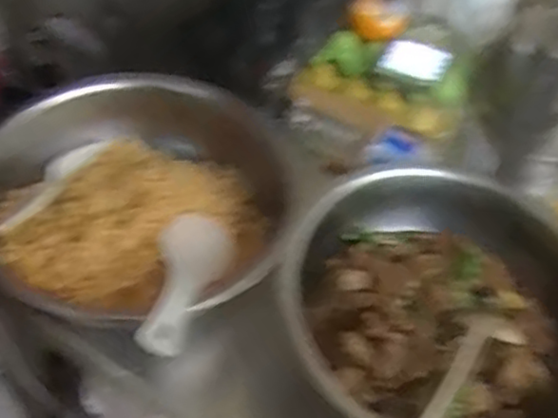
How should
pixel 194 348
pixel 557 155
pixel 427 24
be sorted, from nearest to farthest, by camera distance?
pixel 194 348 < pixel 557 155 < pixel 427 24

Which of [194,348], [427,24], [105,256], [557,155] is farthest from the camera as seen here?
[427,24]

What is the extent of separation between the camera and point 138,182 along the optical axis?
0.755m

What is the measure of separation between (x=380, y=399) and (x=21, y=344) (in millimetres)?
918

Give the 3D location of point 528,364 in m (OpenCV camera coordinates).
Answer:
(0.244, 0.152, 0.707)

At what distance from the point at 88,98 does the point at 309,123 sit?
0.914ft

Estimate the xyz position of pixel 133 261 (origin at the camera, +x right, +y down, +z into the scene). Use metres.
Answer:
(-0.146, 0.053, 0.720)

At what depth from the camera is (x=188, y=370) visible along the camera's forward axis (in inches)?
31.52

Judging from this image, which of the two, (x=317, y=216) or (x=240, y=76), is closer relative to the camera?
(x=317, y=216)

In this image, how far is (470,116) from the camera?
0.984 meters

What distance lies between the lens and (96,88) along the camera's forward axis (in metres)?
0.853

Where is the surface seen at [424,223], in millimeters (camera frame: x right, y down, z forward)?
(167, 17, 825)

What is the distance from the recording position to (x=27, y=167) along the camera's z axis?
83.2cm

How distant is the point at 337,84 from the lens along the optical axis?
1.066 meters

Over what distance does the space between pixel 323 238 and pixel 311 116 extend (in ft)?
0.658

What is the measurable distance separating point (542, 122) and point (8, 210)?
0.641 m

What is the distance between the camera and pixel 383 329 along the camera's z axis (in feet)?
2.255

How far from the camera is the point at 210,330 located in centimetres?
78.7

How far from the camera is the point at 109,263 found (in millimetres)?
715

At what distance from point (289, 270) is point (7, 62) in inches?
60.98

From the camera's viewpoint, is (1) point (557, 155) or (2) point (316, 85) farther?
(2) point (316, 85)

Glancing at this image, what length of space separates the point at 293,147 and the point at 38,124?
1.048 ft

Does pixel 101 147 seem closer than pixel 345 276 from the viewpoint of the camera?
No
